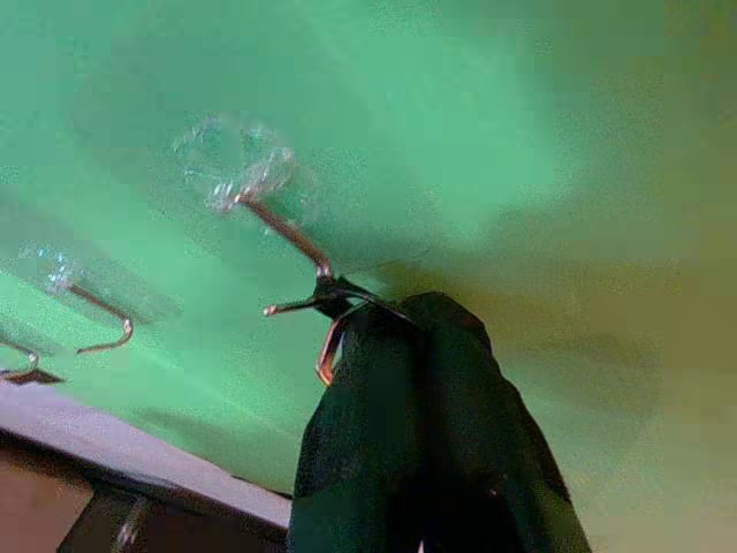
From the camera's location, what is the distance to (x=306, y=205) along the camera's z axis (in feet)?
0.279

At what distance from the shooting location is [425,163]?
72 mm

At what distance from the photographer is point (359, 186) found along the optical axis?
79 mm

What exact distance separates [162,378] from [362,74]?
182 mm

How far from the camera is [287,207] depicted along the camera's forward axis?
0.087 metres

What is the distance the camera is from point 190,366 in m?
0.179

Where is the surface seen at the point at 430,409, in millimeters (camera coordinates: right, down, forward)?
(10, 20, 68)

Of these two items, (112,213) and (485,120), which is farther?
(112,213)

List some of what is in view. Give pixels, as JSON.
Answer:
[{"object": "metal key ring", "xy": [331, 347]}]

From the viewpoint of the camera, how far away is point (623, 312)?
8.7 centimetres

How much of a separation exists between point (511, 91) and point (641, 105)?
0.016 metres

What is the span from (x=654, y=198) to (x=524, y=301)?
0.103 feet

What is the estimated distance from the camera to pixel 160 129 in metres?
0.080

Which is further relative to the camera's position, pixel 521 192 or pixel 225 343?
pixel 225 343

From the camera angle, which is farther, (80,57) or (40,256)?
(40,256)

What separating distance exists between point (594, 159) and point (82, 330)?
184mm

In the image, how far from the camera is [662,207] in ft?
0.220

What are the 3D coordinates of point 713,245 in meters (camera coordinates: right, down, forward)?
(0.054, -0.004, 0.070)
